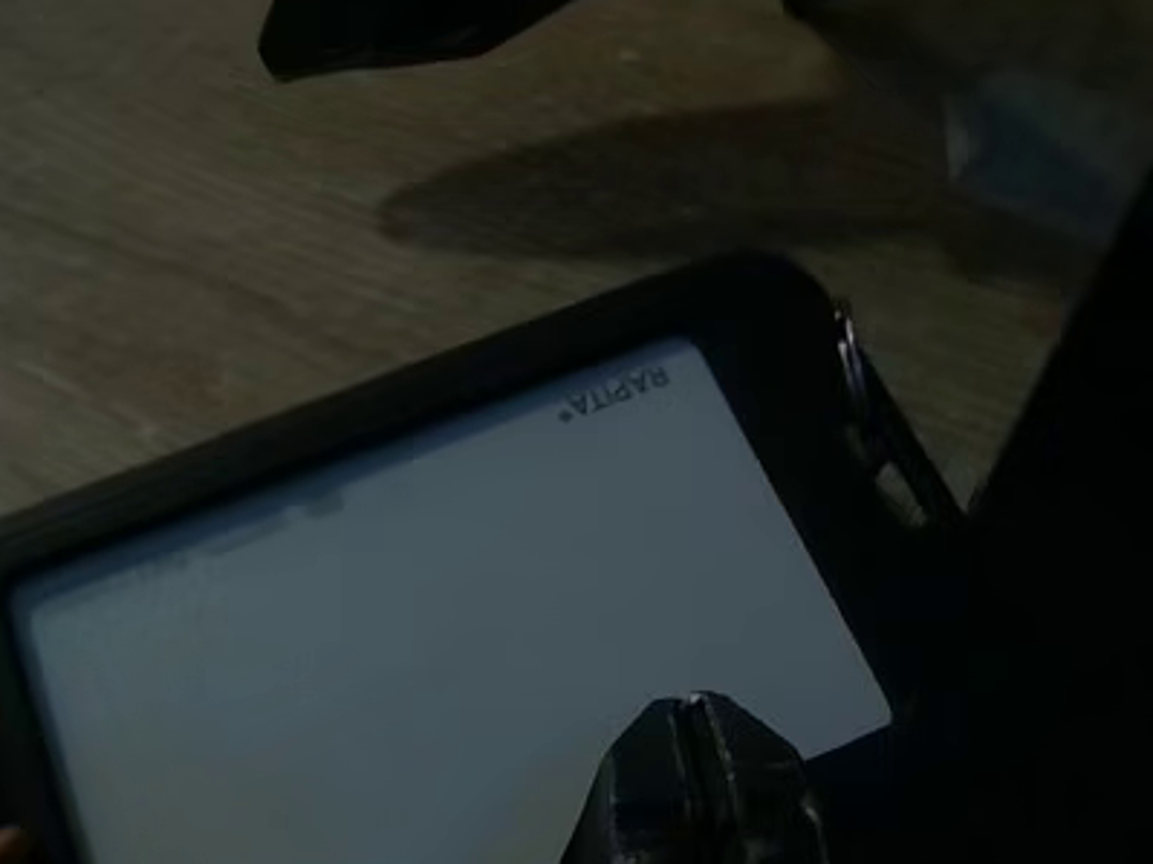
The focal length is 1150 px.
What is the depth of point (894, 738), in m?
0.121
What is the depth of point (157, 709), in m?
0.129
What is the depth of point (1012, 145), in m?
0.188
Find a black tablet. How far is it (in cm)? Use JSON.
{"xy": [293, 683], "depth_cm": 12.9}
